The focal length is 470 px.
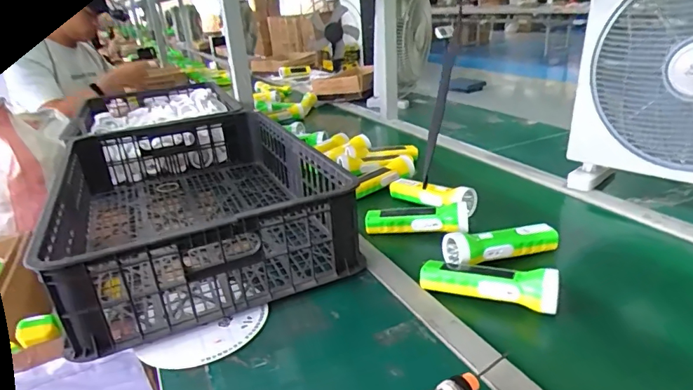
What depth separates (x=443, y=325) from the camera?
56.7 cm

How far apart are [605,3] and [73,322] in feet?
3.082

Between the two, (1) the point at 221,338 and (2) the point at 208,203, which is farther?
(2) the point at 208,203

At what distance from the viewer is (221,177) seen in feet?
3.458

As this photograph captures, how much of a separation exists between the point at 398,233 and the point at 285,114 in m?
0.867

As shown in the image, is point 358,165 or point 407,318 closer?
point 407,318

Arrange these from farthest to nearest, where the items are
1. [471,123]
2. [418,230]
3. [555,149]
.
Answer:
[471,123] → [555,149] → [418,230]

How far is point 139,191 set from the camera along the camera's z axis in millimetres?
990

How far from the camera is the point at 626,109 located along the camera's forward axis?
2.729ft

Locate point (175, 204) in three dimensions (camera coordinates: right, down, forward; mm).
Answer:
(-343, 19, 929)

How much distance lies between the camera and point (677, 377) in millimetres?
847

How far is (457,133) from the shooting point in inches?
53.82

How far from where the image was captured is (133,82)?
5.353 ft

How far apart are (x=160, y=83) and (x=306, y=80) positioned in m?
0.626

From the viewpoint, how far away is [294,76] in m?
2.210

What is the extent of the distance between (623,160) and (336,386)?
70.4 cm

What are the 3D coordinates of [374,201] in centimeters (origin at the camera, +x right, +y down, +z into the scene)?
(5.7, 1.3, 93.5)

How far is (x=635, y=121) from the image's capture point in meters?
0.829

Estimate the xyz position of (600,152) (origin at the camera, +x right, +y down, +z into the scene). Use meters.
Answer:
(0.484, -0.081, 0.888)

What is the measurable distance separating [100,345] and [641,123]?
2.979 ft

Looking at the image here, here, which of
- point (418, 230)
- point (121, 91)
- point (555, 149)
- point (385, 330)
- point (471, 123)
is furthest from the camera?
point (121, 91)

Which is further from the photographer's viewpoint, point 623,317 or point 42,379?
point 623,317

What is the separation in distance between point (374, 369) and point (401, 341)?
57 mm
